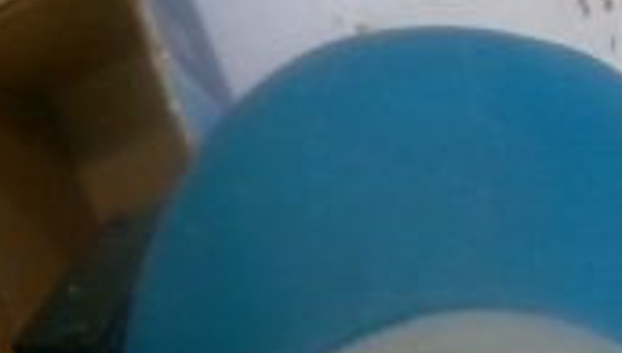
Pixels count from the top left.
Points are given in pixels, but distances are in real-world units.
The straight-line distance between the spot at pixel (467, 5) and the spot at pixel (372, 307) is 36.9 cm.
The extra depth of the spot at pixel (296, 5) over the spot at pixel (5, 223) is 10.7 cm.
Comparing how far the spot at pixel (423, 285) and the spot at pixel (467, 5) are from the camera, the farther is the spot at pixel (467, 5).
